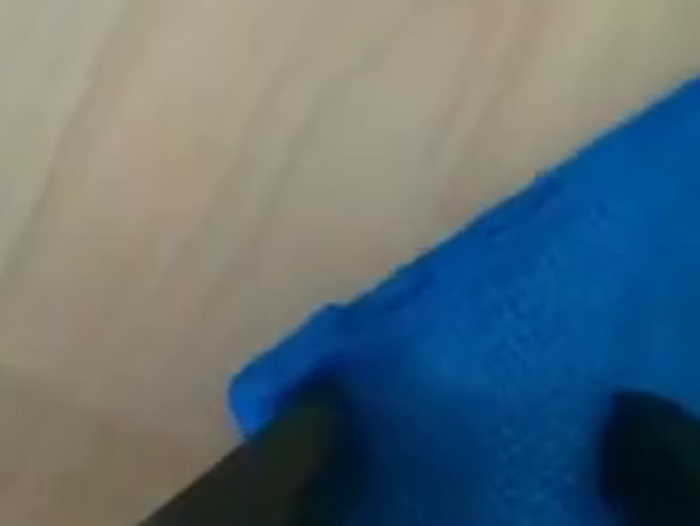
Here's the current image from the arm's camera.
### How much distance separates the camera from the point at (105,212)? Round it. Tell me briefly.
Roughly 4 inches.

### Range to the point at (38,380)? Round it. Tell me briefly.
The point at (38,380) sits about 4 inches away.

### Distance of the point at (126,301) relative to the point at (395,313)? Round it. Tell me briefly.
I get 1 inch.

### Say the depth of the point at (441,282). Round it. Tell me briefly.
Roughly 4 inches.

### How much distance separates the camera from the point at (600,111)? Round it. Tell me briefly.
About 4 inches from the camera.

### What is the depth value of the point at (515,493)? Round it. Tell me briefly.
I'd estimate 4 inches.

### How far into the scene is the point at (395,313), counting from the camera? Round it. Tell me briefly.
4 inches.

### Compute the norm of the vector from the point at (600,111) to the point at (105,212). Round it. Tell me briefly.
Looks like 2 inches.

